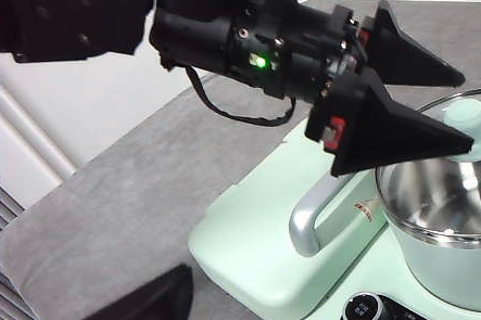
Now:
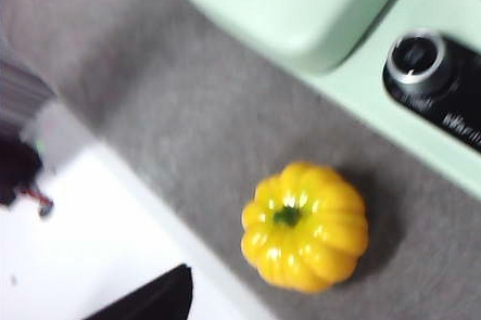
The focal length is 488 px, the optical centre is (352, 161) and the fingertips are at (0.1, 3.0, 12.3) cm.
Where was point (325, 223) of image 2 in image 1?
out of view
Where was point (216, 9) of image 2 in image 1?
[219, 270]
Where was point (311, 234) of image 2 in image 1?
out of view
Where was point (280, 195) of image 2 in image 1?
out of view
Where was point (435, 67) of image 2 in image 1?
[376, 319]
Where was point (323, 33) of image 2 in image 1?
[296, 291]
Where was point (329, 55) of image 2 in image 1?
[300, 308]
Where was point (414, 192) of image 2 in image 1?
out of view
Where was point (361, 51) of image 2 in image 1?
[323, 306]
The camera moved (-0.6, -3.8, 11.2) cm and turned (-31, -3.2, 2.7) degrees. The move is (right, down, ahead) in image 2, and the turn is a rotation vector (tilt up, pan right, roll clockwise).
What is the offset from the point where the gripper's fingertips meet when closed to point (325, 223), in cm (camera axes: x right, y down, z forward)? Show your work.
Same point in image 1: out of view, so can't triangulate
Estimated depth ≈ 28.9 cm
Right of the camera = (x - centre x) * depth / focal length = (325 - 352) * 28.9 / 488 = -1.6 cm
Down from the camera = (y - centre y) * depth / focal length = (223 - 161) * 28.9 / 488 = 3.7 cm
From the fingertips = (right, down, depth) - fingertips = (-1.6, 3.7, 28.9) - (0.1, 3.0, 12.3) = (-1.7, 0.7, 16.6) cm
Between the fingers? no
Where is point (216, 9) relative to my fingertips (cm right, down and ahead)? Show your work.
Same point in image 1: (219, 270)
Lens distortion: small
With the camera's turn undone = (219, 270) rotated by (31, 3.2, -2.7) degrees = (244, 5)
Disparity in x = 244 - 216 = 28 px
Pixels from centre = 244 - 352 = -108 px
Depth = (focal length * move right - pixels from centre * move ahead) / disparity = (488 * (-0.6) - (-108) * 11.2) / 28 = (-292.8 - (-1209.6)) / 28 = 916.8 / 28 = 32.7 cm
Right of the camera = (x - centre x) * depth / focal length = (216 - 352) * 32.7 / 488 = -9.1 cm
Down from the camera = (y - centre y) * depth / focal length = (9 - 161) * 32.7 / 488 = -10.2 cm
From the fingertips = (right, down, depth) - fingertips = (-9.1, -10.2, 32.7) - (0.1, 3.0, 12.3) = (-9.2, -13.2, 20.4) cm
Between the fingers? no
